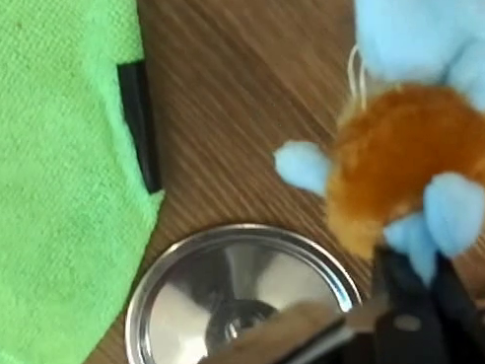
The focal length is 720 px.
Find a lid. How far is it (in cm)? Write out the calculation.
Position in the image: (242, 270)
Endpoints: (126, 329), (325, 250)
Apparent span = √((325 - 126)² + (329 - 250)²) = 214 px
Actual span ≈ 8.8 cm
Distance from the camera = focal length × actual span / apparent span = 720 × 8.8 / 214 = 29.6 cm
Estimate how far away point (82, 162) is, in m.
0.27
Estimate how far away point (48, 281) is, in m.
0.29
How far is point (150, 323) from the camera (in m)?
0.30
